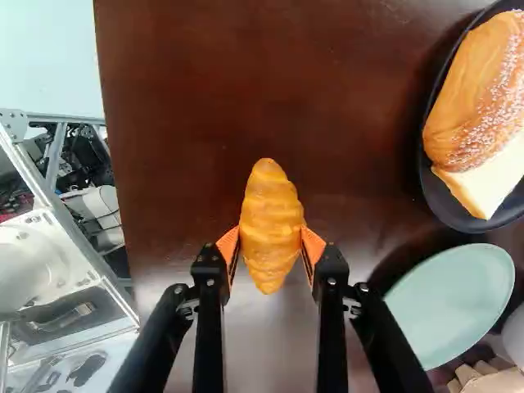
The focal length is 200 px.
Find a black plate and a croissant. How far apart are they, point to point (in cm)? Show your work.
Black plate: at (446, 208), depth: about 24.1 cm
Croissant: at (272, 216), depth: about 17.2 cm
Difference in the image plane: about 21.8 cm
Depth difference = 24.1 - 17.2 = 6.9 cm
Total distance = sqrt(difference in the image plane^2 + depth difference^2) = sqrt(21.8^2 + 6.9^2) = 22.9 cm
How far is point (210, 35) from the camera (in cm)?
15.7
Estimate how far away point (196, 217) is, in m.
0.203
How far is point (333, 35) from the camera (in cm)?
17.0
